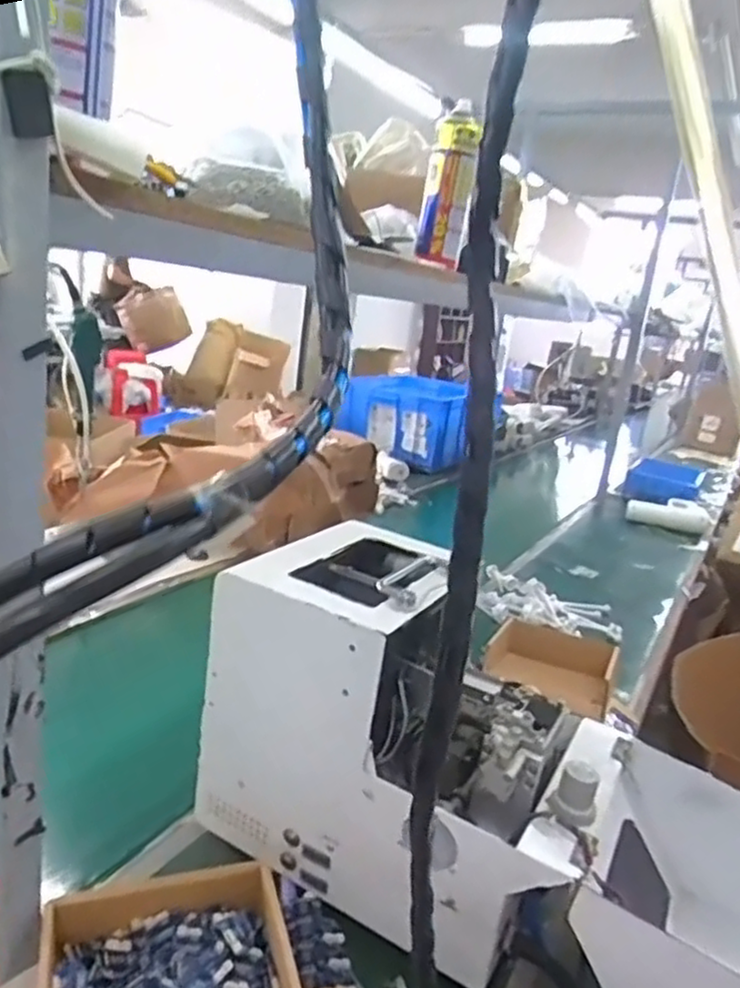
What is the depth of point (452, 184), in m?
0.939
